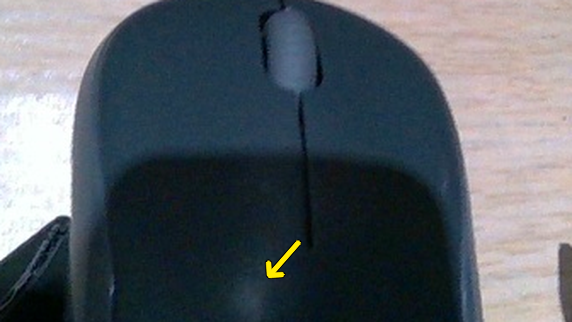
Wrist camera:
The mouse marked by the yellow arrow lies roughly 28 millimetres from the fingertips.
